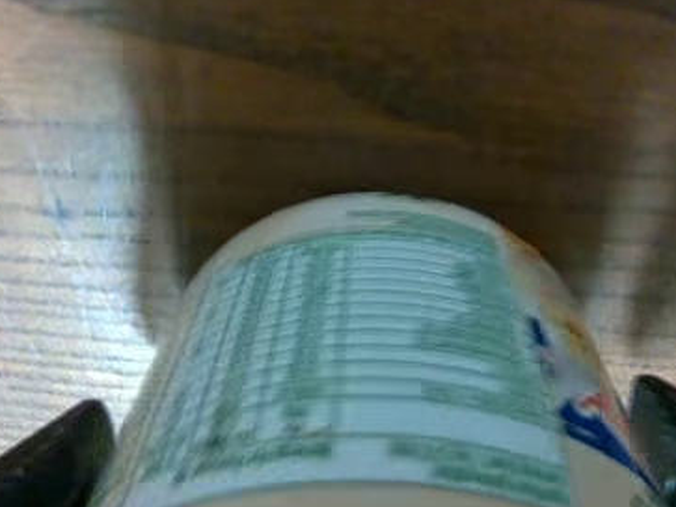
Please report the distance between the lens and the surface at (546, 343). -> Maybe 0.072 m.
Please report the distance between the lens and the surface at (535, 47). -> Maybe 0.076 m.
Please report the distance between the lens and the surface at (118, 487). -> Maybe 0.065 m.
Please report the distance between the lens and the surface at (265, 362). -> Maybe 0.067 m.
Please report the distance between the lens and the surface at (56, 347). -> Maybe 0.113 m.
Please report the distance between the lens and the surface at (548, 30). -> Maybe 0.075 m.
